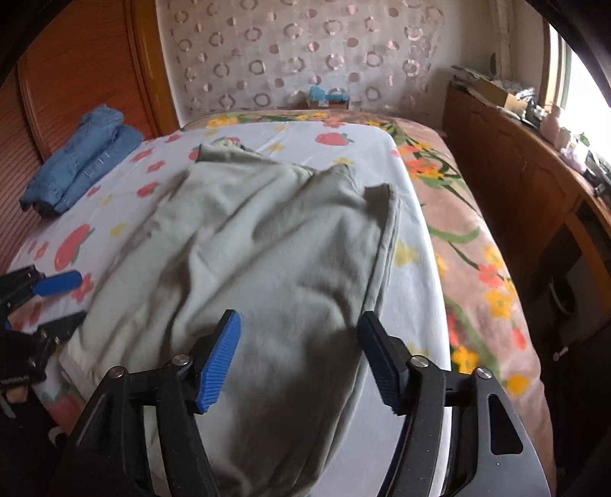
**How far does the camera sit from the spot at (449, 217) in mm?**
558 mm

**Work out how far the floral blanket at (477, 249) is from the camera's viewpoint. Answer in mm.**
482 mm

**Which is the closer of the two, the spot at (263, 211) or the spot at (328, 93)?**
The spot at (263, 211)

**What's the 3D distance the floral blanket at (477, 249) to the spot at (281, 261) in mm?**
574 mm

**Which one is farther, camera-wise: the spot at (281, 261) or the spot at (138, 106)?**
The spot at (138, 106)

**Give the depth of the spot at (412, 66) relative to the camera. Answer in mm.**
1241 mm

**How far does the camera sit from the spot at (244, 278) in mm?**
148 mm

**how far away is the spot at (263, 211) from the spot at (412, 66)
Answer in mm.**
1995 mm

